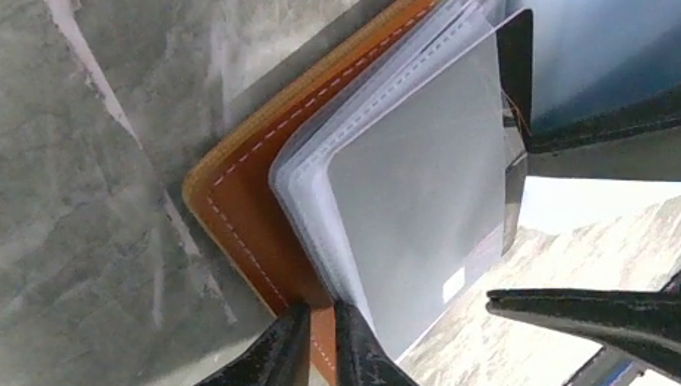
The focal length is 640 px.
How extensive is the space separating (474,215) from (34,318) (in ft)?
0.329

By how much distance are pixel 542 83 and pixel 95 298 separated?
10.4 centimetres

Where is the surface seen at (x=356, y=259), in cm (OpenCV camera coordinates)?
(0.3, 1.4, 13.5)

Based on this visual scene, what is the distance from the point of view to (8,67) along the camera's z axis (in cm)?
8.4

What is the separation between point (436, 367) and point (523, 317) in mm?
84

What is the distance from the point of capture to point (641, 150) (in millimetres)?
144

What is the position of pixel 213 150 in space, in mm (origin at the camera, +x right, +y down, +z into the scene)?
(-22, -7, 111)

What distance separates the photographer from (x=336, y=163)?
4.55 inches

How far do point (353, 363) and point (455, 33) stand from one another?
63mm

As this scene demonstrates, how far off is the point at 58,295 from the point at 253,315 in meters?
0.047

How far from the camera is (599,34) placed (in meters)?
0.144

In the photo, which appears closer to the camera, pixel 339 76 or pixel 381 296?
pixel 339 76

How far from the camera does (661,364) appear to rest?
15.1 cm

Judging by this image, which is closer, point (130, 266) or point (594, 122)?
point (130, 266)

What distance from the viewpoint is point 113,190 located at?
103 mm

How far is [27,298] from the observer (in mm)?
103

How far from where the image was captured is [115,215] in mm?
106

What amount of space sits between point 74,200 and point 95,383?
0.141ft

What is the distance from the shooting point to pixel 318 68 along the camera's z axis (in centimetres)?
11.5

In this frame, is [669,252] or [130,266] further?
[669,252]

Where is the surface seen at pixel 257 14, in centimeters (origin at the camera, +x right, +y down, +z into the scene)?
(-1.3, -2.8, 10.4)

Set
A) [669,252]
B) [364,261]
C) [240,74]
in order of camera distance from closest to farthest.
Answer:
1. [240,74]
2. [364,261]
3. [669,252]

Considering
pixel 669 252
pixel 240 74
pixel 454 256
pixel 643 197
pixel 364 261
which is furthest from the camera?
pixel 669 252
